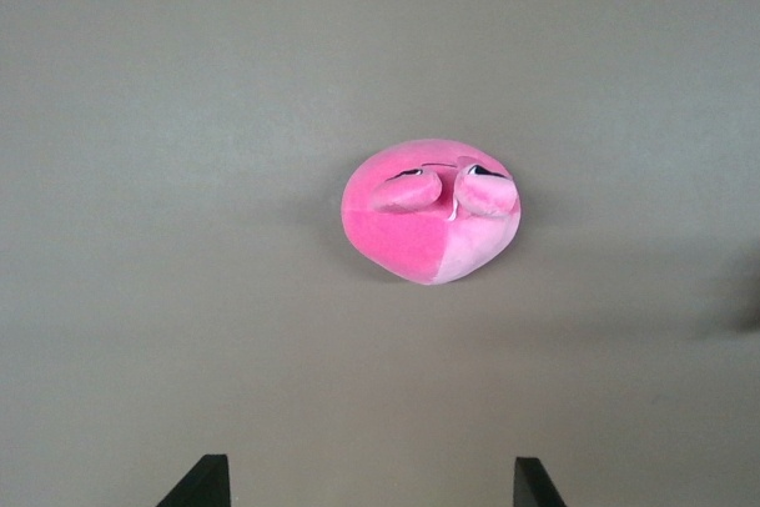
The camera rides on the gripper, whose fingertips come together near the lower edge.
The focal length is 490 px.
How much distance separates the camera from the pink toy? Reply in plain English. Depth: 444 millimeters.
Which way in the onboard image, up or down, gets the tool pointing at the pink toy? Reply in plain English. Go up.
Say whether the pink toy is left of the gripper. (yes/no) no
